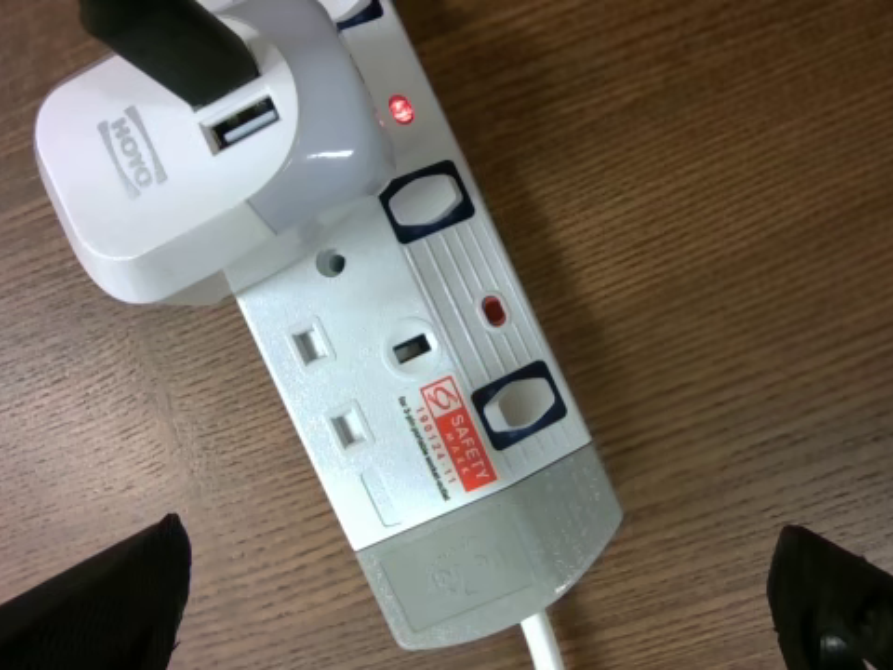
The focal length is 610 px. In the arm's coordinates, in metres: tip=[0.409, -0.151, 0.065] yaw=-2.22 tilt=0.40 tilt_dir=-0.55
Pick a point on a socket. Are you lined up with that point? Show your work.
Socket: at (430, 373)
Spot straight below the gripper: (489, 471)
Error right in the image ≈ -0.015 m
Error up in the image ≈ 0.024 m
Image right, in the arm's axes = (cos(yaw), sin(yaw)) = (cos(-2.22), sin(-2.22)) = (-0.605, -0.797)
Image up, in the arm's axes = (-sin(yaw), cos(yaw)) = (0.797, -0.605)
Move = error right × image right + error up × image up = -0.015 × (-0.605, -0.797) + 0.024 × (0.797, -0.605) = (0.028, -0.003) m
Target = tip + move = (0.409, -0.151) + (0.028, -0.003) = (0.437, -0.154) m
Length of the move = √(0.028² + (-0.003)²) = 0.028 m
Lined up (within 0.02 m)? 0.028 ≥ 0.02, so no
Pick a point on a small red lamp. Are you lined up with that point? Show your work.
Small red lamp: at (397, 108)
Spot straight below the gripper: (489, 471)
Error right in the image ≈ -0.024 m
Error up in the image ≈ 0.087 m
Image right, in the arm's axes = (cos(yaw), sin(yaw)) = (cos(-2.22), sin(-2.22)) = (-0.605, -0.797)
Image up, in the arm's axes = (-sin(yaw), cos(yaw)) = (0.797, -0.605)
Move = error right × image right + error up × image up = -0.024 × (-0.605, -0.797) + 0.087 × (0.797, -0.605) = (0.084, -0.034) m
Target = tip + move = (0.409, -0.151) + (0.084, -0.034) = (0.493, -0.185) m
Length of the move = √(0.084² + (-0.034)²) = 0.091 m
Lined up (within 0.02 m)? 0.091 ≥ 0.02, so no
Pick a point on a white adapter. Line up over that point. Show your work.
White adapter: at (188, 168)
Spot straight below the gripper: (489, 471)
Error right in the image ≈ -0.057 m
Error up in the image ≈ 0.065 m
Image right, in the arm's axes = (cos(yaw), sin(yaw)) = (cos(-2.22), sin(-2.22)) = (-0.605, -0.797)
Image up, in the arm's axes = (-sin(yaw), cos(yaw)) = (0.797, -0.605)
Move = error right × image right + error up × image up = -0.057 × (-0.605, -0.797) + 0.065 × (0.797, -0.605) = (0.086, 0.006) m
Target = tip + move = (0.409, -0.151) + (0.086, 0.006) = (0.495, -0.145) m
Length of the move = √(0.086² + 0.006²) = 0.086 m
Lined up before the move (within 0.02 m)? 0.086 ≥ 0.02, so no
